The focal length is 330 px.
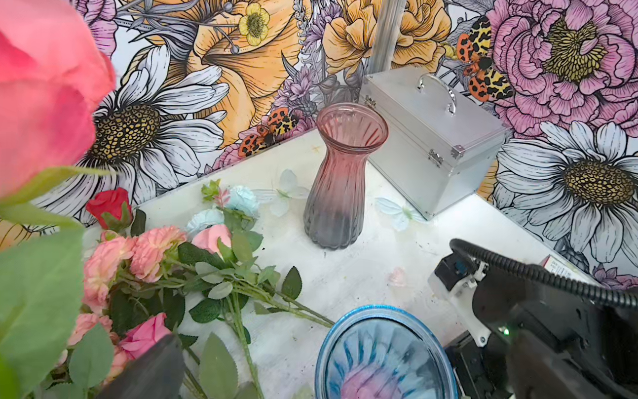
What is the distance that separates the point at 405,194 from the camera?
2.175ft

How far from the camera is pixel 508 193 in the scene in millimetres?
707

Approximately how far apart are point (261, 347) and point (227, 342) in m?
0.045

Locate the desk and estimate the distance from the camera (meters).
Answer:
[374,268], 0.557 meters

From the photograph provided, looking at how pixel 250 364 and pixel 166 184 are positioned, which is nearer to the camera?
pixel 250 364

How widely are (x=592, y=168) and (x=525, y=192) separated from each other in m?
0.135

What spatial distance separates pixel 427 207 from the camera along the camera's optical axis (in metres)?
0.625

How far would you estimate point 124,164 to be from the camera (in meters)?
0.554

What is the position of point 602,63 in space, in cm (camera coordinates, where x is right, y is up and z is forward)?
(46.2, 20.6, 48.0)

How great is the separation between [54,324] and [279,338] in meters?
0.385

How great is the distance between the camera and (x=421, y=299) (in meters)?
0.526

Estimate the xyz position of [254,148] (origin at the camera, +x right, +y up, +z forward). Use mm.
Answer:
(-135, 107, 727)

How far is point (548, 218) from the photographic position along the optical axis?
0.660 m

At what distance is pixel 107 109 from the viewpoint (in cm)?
48.5

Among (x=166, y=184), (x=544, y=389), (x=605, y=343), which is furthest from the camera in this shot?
(x=166, y=184)

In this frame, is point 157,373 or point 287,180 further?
point 287,180

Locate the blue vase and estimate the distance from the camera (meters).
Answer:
(403, 356), 0.277 meters

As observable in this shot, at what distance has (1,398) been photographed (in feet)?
0.369

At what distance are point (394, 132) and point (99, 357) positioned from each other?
52.3cm
